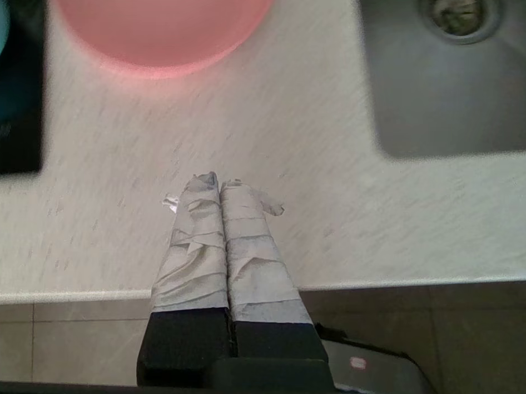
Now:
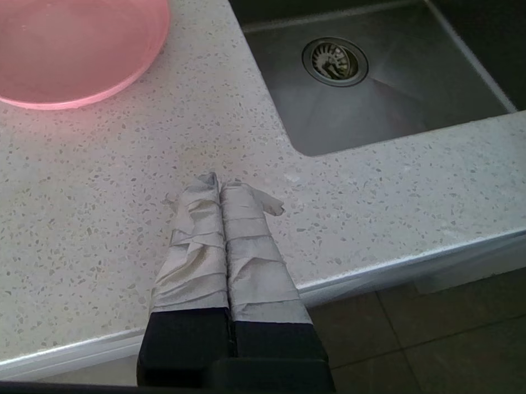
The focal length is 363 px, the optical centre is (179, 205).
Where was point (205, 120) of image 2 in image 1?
[294, 102]
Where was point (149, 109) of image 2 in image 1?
[239, 81]
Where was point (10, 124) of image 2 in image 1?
[105, 78]
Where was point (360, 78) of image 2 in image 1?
[483, 35]
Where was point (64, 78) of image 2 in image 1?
[160, 34]
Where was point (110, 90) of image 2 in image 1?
[205, 61]
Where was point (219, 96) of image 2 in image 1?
[314, 75]
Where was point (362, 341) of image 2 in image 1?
[392, 296]
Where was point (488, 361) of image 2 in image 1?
[516, 341]
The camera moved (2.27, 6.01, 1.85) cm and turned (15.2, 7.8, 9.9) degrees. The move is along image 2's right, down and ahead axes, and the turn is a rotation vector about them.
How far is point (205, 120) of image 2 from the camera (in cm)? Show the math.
Match in image 1: (294, 102)
Lens distortion: small
Without the rotation = (294, 102) rotated by (-15.2, -7.8, -9.9) degrees = (228, 189)
Parallax in y = 189 - 120 = 69 px
Pixels from centre = 189 - 205 = -16 px
Depth = (focal length * move down - pixels from centre * move ahead) / parallax = (363 * 6.01 - (-16) * 1.85) / 69 = (2181.63 - (-29.6)) / 69 = 2211.23 / 69 = 32.0 cm
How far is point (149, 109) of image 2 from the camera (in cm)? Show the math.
Match in image 1: (239, 81)
Lens distortion: small
Without the rotation = (239, 81) rotated by (-15.2, -7.8, -9.9) degrees = (174, 178)
Parallax in y = 178 - 109 = 69 px
Pixels from centre = 178 - 205 = -27 px
Depth = (focal length * move down - pixels from centre * move ahead) / parallax = (363 * 6.01 - (-27) * 1.85) / 69 = (2181.63 - (-49.95)) / 69 = 2231.58 / 69 = 32.3 cm
